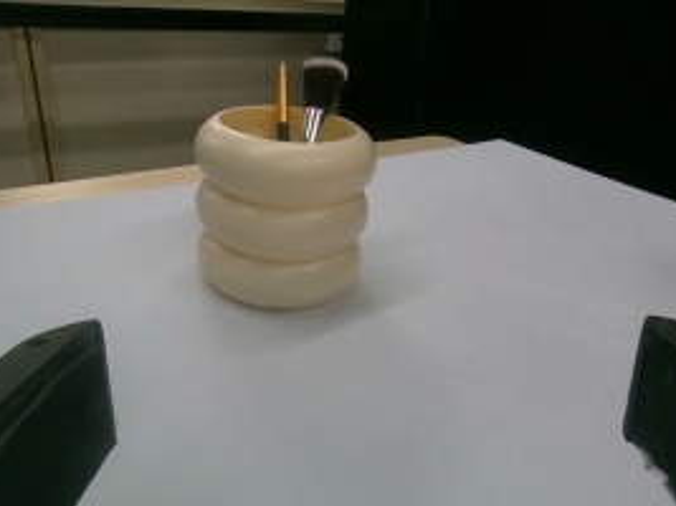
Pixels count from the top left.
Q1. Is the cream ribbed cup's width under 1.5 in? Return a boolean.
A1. False

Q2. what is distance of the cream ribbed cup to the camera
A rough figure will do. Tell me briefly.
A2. From where the picture was taken, the cream ribbed cup is about 11 in away.

